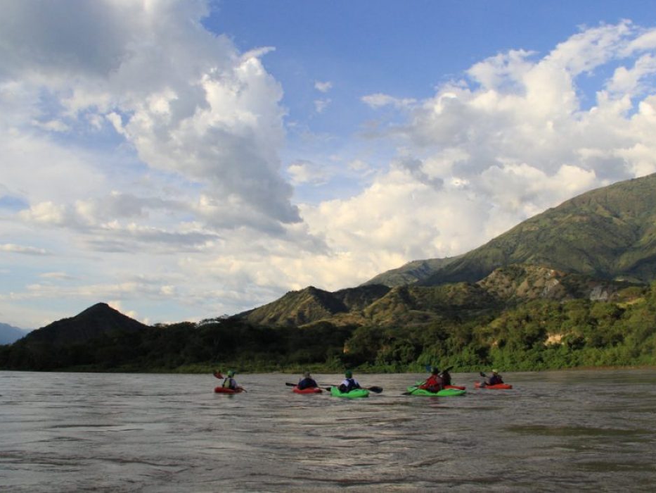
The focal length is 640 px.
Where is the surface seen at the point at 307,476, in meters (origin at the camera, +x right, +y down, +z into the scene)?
(-0.41, 4.65, 12.87)

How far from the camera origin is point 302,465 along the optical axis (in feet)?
47.1

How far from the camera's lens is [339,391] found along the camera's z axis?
4041 centimetres

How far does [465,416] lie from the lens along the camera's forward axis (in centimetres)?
2713

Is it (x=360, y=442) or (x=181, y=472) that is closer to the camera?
(x=181, y=472)

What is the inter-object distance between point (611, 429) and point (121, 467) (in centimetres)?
1534

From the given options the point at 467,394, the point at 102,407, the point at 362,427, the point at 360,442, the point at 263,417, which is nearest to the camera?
the point at 360,442

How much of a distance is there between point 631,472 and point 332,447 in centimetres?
757

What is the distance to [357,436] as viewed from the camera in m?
20.3

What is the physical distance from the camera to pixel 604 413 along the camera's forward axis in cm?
2623

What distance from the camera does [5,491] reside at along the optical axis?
11.4 m

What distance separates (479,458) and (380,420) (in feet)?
35.6

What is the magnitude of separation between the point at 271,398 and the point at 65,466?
2928 cm

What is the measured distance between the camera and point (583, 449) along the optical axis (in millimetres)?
16232

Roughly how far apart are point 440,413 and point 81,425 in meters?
15.3

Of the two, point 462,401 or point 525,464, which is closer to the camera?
point 525,464

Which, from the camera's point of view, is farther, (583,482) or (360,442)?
(360,442)

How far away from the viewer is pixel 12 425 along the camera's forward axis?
23.8 metres

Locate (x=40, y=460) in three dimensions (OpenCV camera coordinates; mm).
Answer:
(-6888, 5115, 15138)

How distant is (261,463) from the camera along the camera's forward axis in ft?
47.9

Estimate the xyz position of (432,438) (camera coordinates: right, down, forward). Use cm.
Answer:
(320, 590, 1960)

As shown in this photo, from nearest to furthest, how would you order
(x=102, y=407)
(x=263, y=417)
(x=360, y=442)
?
(x=360, y=442) < (x=263, y=417) < (x=102, y=407)

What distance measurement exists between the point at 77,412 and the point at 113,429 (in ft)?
29.2
